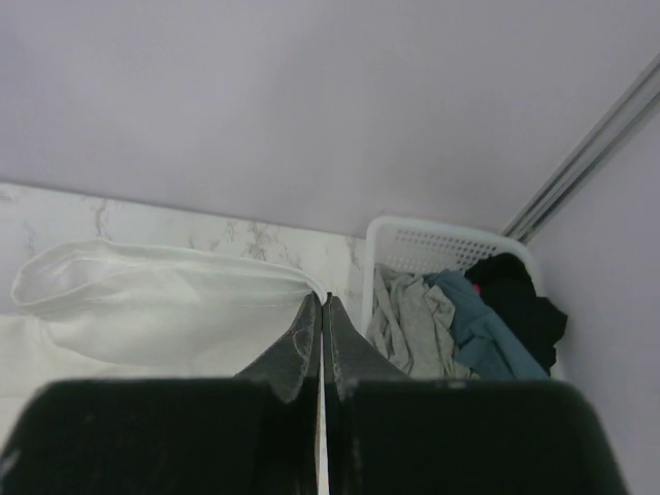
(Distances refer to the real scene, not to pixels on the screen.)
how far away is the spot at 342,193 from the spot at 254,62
Roughly 23.8cm.
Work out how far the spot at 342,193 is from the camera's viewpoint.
Roughly 62.8cm from the viewpoint.
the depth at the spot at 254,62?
Looks like 45.8cm.
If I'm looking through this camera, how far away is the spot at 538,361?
49.9cm, roughly.
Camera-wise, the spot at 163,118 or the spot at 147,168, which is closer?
The nearer one is the spot at 163,118.
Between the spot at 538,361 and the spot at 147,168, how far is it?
My estimate is 61.4cm.
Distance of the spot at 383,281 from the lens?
Somewhere near 53.8cm.
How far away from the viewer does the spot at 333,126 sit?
Approximately 52.2cm.
